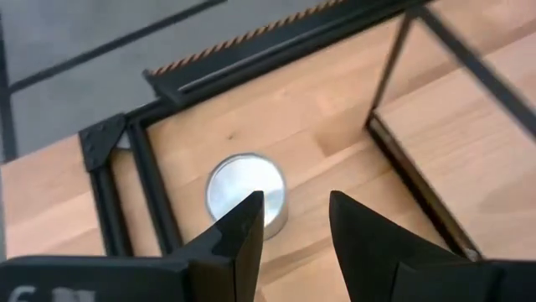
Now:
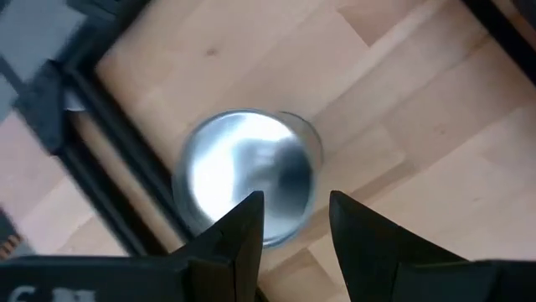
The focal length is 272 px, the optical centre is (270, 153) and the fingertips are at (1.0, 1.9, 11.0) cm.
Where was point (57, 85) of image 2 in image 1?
[120, 128]
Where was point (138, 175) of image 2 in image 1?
[149, 203]
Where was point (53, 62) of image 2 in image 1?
[124, 115]
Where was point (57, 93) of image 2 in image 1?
[117, 133]
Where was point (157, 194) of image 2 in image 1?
[158, 220]
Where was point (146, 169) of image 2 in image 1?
[159, 199]
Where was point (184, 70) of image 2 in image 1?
[208, 144]
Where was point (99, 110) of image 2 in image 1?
[141, 152]
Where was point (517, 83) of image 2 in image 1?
[405, 196]
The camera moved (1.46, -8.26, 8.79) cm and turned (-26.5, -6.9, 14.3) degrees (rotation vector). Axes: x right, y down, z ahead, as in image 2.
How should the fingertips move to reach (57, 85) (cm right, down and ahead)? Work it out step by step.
In image 1: (120, 128)
Lens distortion: small
Without the rotation = (120, 128) rotated by (26.5, 6.9, -14.3) degrees = (127, 32)
Disparity in x = 127 - 57 = 70 px
Pixels from centre = 127 - 270 = -143 px
Depth = (focal length × move right - pixels from centre × move ahead) / disparity = (272 × 1.46 - (-143) × 8.79) / 70 = (397.12 - (-1256.97)) / 70 = 1654.09 / 70 = 23.6 cm
Right of the camera ≈ -18.7 cm
Down from the camera ≈ -6.0 cm
Offset = (right, down, depth) - fingertips = (-18.7, -6.0, 23.6) - (1.0, 1.9, 11.0) = (-19.7, -7.9, 12.6) cm
Between the fingers? no
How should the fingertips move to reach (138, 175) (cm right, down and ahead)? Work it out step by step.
In image 1: (149, 203)
Lens distortion: small
Without the rotation = (149, 203) rotated by (26.5, 6.9, -14.3) degrees = (186, 100)
Disparity in y = 100 - 175 = -75 px
Pixels from centre = 100 - 153 = -53 px
Depth = (focal length × move down - pixels from centre × move ahead) / disparity = (272 × (-8.26) - (-53) × 8.79) / (-75) = (-2246.72 - (-465.87)) / (-75) = -1780.85 / (-75) = 23.7 cm
Right of the camera = (x - centre x) × depth / focal length = (138 - 270) × 23.7 / 272 = -11.5 cm
Down from the camera = (y - centre y) × depth / focal length = (175 - 153) × 23.7 / 272 = 1.9 cm
Offset = (right, down, depth) - fingertips = (-11.5, 1.9, 23.7) - (1.0, 1.9, 11.0) = (-12.5, 0.0, 12.7) cm
Between the fingers? no
